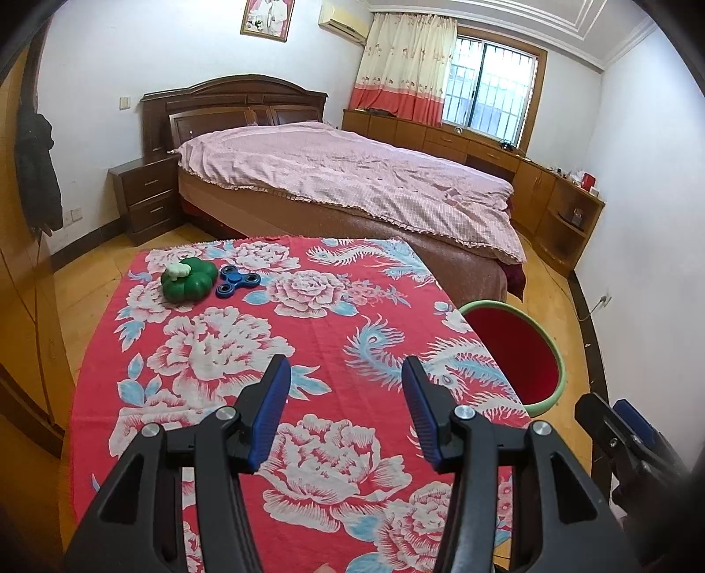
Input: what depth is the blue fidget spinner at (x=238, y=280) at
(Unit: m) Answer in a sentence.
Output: Seen from the camera, the blue fidget spinner at (x=238, y=280) lies at a depth of 0.383 m.
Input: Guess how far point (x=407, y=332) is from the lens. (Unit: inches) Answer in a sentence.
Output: From the viewpoint of this photo, point (x=407, y=332) is 14.3 in away.
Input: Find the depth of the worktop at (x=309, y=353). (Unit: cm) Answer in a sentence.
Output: Looking through the camera, the worktop at (x=309, y=353) is about 31.2 cm away.
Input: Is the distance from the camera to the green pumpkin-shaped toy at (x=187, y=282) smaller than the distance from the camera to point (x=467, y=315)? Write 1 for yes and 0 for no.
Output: 1
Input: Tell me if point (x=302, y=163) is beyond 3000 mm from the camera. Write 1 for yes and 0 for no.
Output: 0
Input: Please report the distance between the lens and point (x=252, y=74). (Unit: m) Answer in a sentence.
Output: Point (x=252, y=74) sits 1.663 m from the camera.
